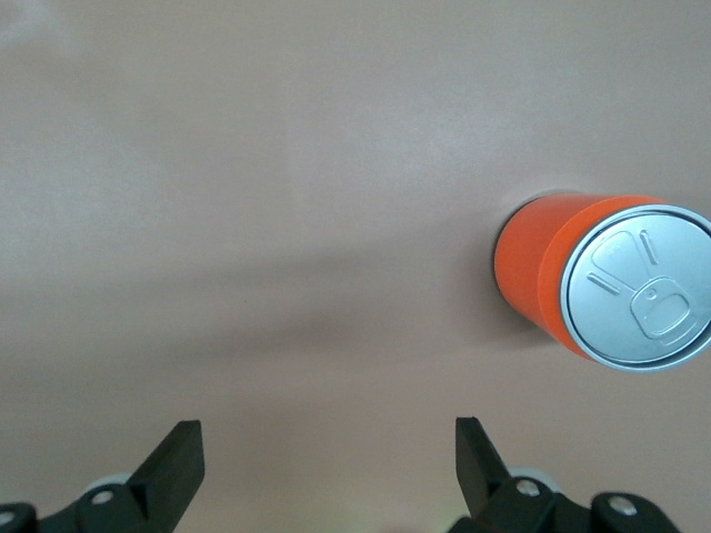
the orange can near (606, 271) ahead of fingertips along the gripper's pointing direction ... 10 in
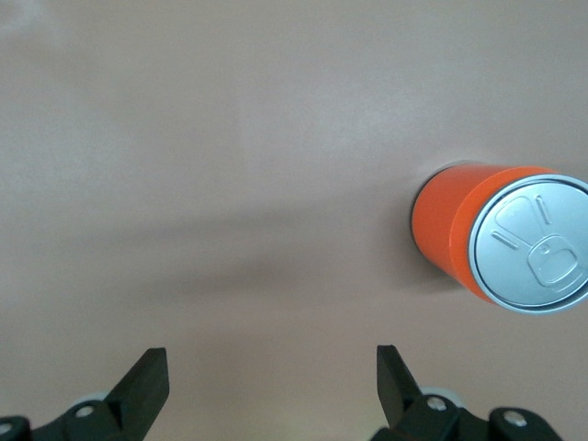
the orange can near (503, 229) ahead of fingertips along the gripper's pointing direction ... 9 in
